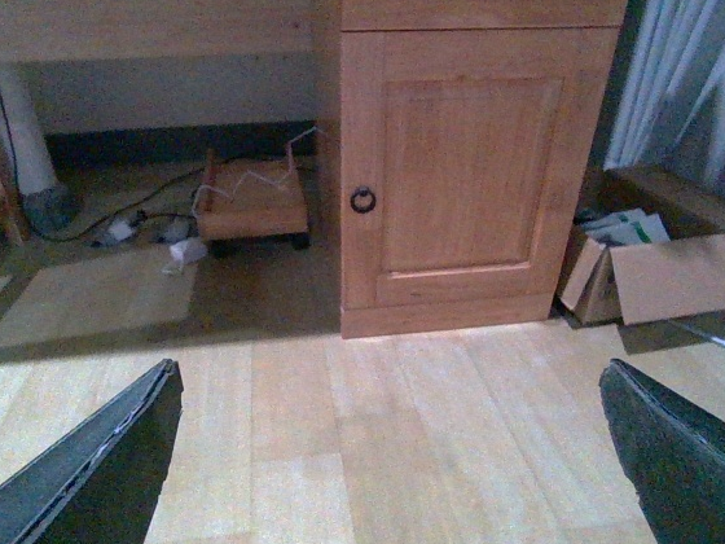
Depth reading at the surface at (128, 224) in cm?

136.8

How far off is the surface at (654, 13) from whoever took this picture in cm?

101.5

Report the depth value at the surface at (43, 377). (Unit: cm)

86.7

i need the depth for the surface at (269, 393)
(Unit: cm)

84.0

how much further is the surface at (86, 232) than the surface at (423, 507) from the cam
(Unit: cm)

67.6

Along the viewing direction, how far away is the surface at (124, 285) in cm?

111.7

